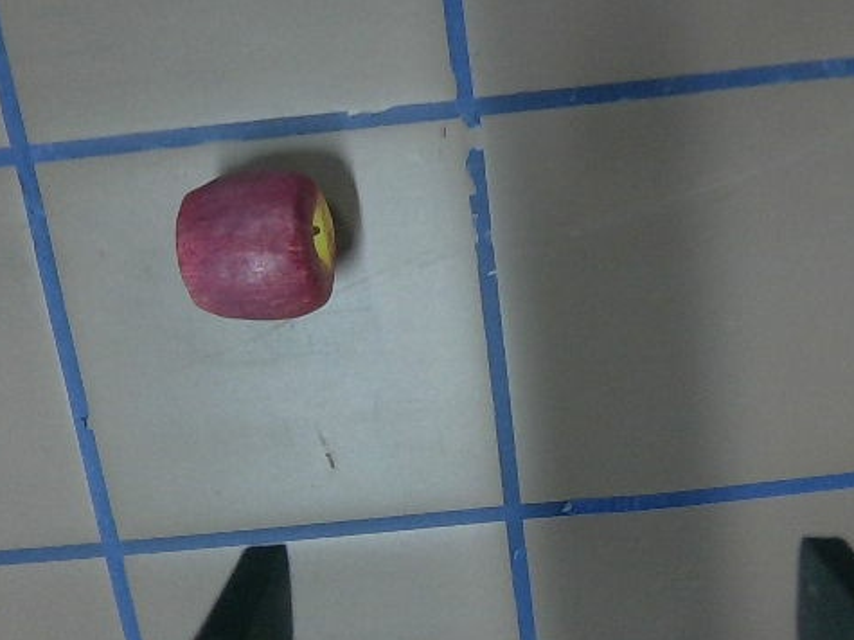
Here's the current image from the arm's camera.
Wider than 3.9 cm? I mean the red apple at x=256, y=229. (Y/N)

Y

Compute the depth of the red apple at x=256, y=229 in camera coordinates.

38.5 cm

